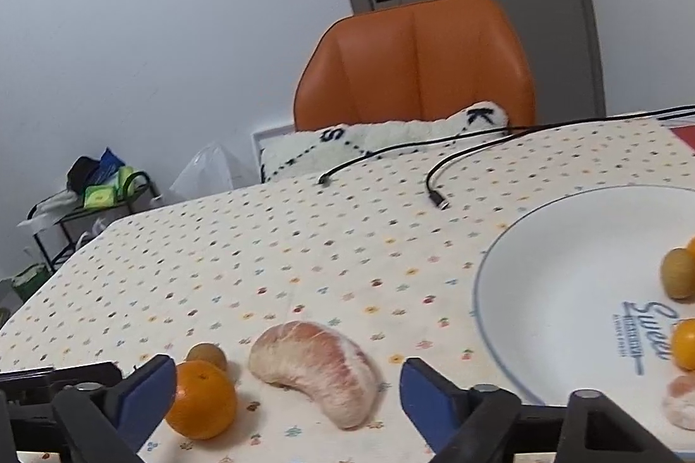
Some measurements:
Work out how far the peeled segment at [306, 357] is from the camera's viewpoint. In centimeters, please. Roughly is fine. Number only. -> 25
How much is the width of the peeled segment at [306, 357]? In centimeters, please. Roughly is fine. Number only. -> 4
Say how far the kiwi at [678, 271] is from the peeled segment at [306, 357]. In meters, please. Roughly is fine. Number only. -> 0.21
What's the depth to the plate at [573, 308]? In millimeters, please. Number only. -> 227
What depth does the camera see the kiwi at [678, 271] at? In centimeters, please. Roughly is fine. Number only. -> 19
